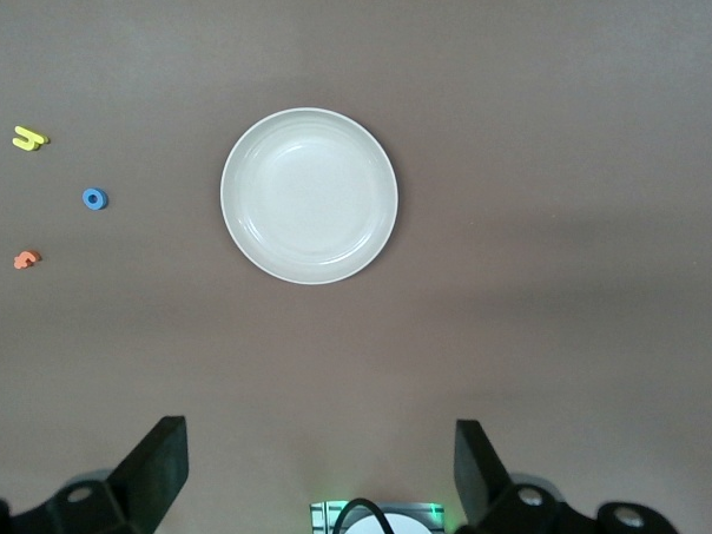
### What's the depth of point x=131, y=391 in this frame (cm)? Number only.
63

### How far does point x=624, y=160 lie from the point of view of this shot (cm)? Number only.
50

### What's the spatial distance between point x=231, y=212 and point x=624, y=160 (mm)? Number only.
443

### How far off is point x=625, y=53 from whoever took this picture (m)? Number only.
0.47

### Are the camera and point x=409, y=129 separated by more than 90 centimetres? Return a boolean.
false

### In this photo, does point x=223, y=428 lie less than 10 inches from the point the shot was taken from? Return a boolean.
false

